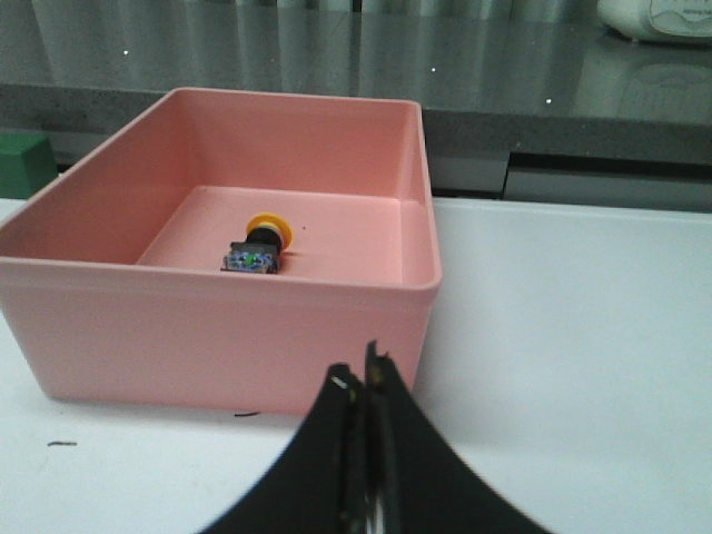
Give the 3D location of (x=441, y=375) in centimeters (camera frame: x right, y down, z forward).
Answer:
(5.8, 7.9, 35.7)

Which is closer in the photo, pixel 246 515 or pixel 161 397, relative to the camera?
pixel 246 515

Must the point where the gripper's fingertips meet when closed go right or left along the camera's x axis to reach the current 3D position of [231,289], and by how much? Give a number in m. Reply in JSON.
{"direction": "left", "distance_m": 0.062}

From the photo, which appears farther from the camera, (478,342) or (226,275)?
(478,342)

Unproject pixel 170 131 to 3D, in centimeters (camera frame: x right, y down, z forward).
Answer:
(-16.9, -11.3, 51.1)

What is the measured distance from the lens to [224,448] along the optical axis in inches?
11.85

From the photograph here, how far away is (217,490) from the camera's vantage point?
0.28m

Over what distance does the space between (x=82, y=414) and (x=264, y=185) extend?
31.1 cm

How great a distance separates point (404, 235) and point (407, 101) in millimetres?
137

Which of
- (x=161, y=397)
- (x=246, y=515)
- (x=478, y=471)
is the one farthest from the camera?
(x=161, y=397)

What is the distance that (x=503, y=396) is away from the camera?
344 mm

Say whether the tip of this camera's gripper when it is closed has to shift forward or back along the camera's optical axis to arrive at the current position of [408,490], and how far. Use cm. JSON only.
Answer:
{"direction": "back", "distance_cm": 4.7}

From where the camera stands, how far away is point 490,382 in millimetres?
354

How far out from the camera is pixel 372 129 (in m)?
0.54

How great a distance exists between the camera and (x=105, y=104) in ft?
1.84

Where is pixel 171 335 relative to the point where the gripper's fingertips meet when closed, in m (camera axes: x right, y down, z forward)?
(-0.098, 0.011, 0.173)

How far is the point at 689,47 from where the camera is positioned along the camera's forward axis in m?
0.89

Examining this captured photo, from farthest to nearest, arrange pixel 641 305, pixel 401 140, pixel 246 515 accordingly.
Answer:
pixel 401 140
pixel 641 305
pixel 246 515

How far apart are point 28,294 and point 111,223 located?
5.40 inches

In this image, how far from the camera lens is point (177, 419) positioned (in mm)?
317

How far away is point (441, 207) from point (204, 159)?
24.9 centimetres

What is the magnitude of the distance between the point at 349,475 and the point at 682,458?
307 millimetres

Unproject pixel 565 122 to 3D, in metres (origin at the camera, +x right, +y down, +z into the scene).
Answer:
(0.209, -0.129, 0.540)

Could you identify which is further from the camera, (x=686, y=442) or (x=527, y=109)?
(x=527, y=109)

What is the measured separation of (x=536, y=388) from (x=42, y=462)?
0.29 meters

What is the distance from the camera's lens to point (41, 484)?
0.28m

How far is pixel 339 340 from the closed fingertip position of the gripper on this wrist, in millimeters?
168
